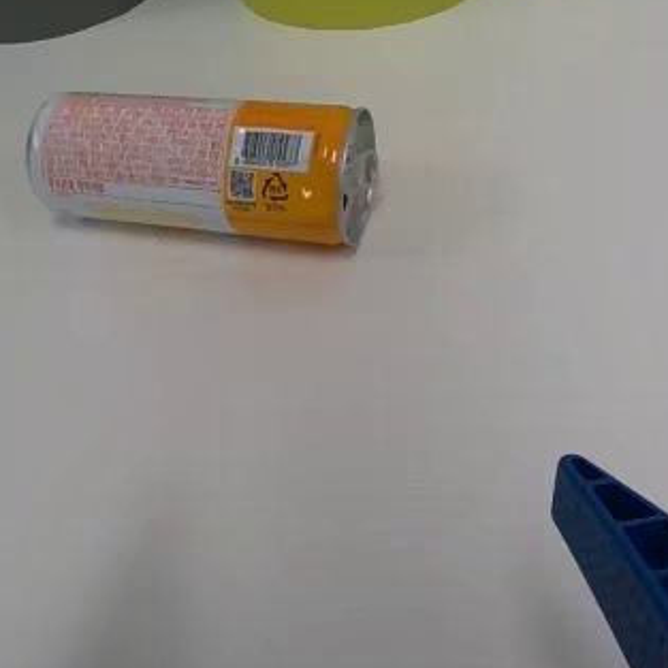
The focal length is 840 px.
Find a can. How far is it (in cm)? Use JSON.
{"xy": [274, 171], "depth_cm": 30.3}
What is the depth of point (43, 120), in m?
0.339
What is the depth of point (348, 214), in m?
0.313
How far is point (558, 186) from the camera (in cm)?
34.0
